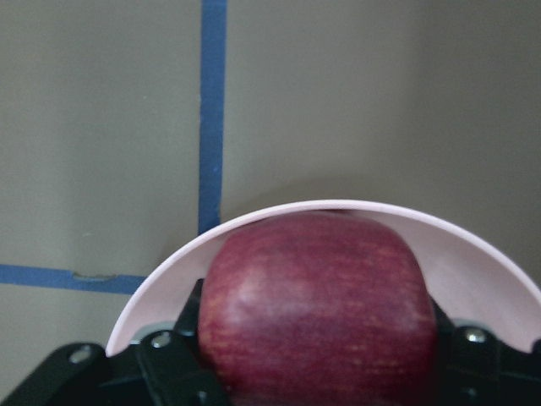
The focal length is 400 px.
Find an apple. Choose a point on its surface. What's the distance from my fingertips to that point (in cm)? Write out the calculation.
Where the fingertips would meet: pixel (305, 297), depth ~ 15.9 cm
Apple: pixel (316, 315), depth ~ 9.9 cm
Forward = object depth - fingertip depth = 9.9 - 15.9 = -6.0 cm
Right of the fingertips ~ -0.2 cm
Down from the fingertips ~ -1.0 cm
Straight-line distance = sqrt(forward**2 + right**2 + down**2) = sqrt((-6.0)**2 + (-0.2)**2 + (-1.0)**2) = 6.1 cm
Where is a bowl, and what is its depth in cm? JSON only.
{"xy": [474, 282], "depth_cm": 15.9}
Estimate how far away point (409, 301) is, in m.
0.104
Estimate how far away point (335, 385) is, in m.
0.097
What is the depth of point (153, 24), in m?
0.154
